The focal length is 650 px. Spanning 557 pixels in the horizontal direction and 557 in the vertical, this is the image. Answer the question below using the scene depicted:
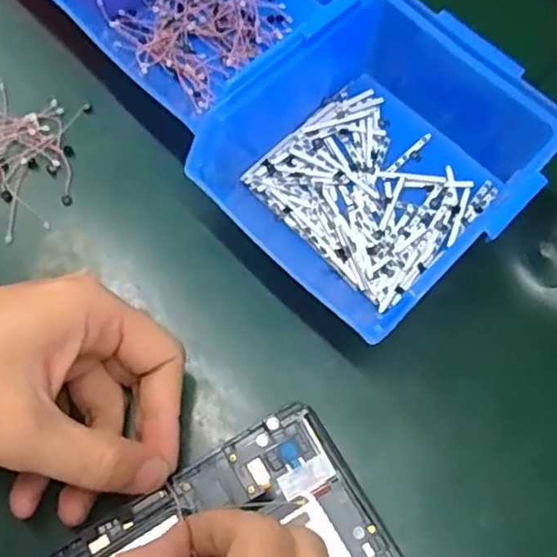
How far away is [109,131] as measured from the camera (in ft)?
1.15

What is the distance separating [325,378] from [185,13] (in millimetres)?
219

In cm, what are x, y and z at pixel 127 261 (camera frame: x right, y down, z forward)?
(-7.7, -0.9, 33.2)

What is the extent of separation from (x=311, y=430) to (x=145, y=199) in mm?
150

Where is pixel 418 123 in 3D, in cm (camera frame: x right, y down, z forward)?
(7.7, -8.5, 35.6)

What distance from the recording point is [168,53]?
0.36 metres

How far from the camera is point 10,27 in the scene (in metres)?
0.38

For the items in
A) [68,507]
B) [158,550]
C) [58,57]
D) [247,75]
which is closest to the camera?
[158,550]

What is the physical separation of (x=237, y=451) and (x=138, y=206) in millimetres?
140

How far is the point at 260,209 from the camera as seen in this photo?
0.34 m

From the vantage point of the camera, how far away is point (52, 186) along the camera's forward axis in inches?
13.35

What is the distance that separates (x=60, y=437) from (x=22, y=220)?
14.6 cm

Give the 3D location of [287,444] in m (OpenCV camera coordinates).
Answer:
(0.004, 0.069, 0.267)

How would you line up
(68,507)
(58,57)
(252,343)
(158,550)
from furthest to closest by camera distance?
(58,57) → (252,343) → (68,507) → (158,550)

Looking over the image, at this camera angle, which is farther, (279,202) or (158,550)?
(279,202)

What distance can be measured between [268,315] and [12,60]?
0.21 meters

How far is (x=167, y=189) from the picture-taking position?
0.34 metres

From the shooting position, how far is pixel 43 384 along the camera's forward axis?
9.24 inches

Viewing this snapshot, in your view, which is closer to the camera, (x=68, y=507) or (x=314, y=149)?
(x=68, y=507)

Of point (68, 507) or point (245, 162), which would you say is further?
point (245, 162)

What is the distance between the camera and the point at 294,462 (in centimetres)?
26.5

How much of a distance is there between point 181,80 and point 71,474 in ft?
0.72

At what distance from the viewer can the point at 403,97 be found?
0.36m
